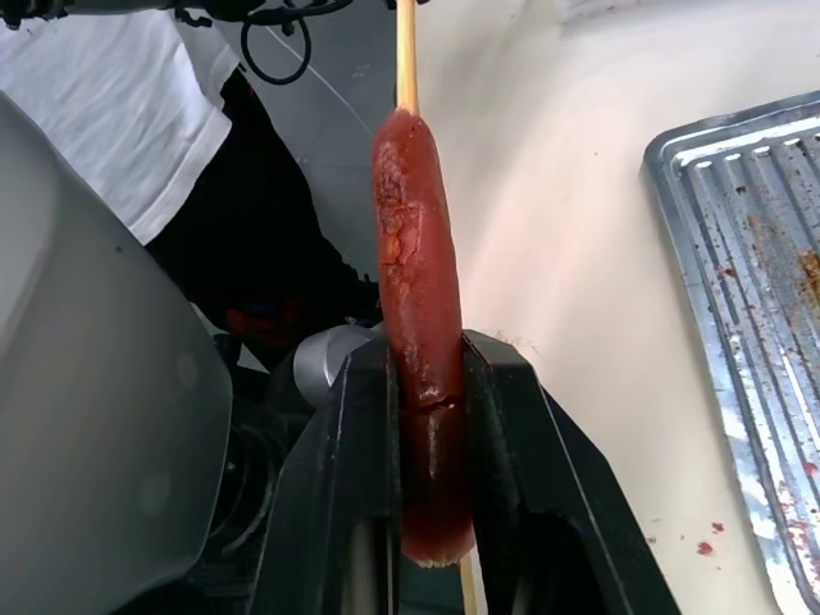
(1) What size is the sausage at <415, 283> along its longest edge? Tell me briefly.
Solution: The physical length of the sausage at <415, 283> comes to roughly 8.2 centimeters.
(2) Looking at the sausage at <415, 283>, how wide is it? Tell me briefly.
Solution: Edge to edge, the sausage at <415, 283> spans 1.3 centimeters.
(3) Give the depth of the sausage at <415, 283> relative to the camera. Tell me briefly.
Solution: The distance from the camera to the sausage at <415, 283> is 8.5 centimeters.
